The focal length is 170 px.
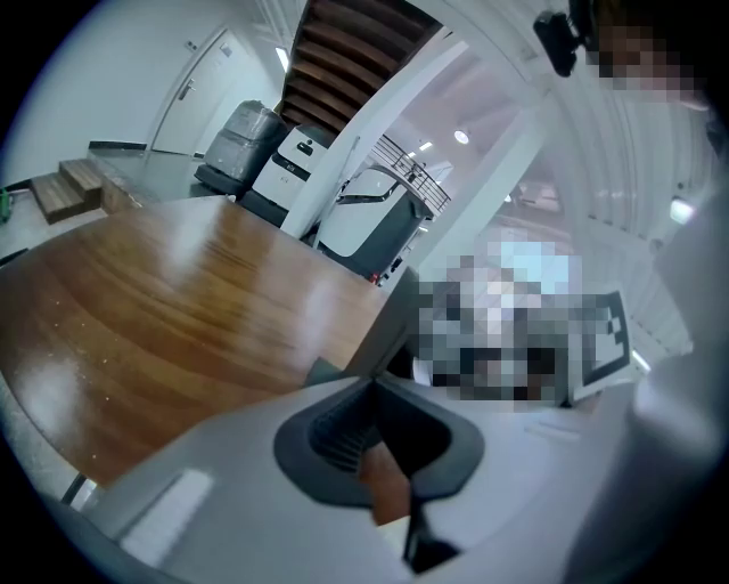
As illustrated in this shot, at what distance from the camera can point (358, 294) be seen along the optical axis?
45.2cm

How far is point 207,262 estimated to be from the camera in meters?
0.191

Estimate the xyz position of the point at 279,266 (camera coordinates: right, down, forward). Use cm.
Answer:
(-17.1, -5.2, 31.4)

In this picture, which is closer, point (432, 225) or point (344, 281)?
point (344, 281)

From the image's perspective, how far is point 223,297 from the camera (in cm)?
17.3

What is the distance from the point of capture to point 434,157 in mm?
4354

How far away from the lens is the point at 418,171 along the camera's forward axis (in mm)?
4753

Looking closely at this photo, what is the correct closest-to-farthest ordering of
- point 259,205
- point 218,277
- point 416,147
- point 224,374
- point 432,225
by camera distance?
point 224,374
point 218,277
point 432,225
point 259,205
point 416,147

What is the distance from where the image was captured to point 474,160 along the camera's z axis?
12.360 feet

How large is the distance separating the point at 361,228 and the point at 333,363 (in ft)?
3.885

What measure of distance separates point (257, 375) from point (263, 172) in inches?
70.45

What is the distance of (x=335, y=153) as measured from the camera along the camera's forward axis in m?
0.815

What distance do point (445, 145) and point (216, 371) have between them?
636.2 centimetres

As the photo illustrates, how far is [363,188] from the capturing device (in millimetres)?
1163

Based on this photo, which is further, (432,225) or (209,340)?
(432,225)

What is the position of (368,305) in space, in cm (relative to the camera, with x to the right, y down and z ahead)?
(0.4, 3.1, 44.0)

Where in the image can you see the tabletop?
[172, 309]

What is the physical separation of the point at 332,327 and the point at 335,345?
0.035m
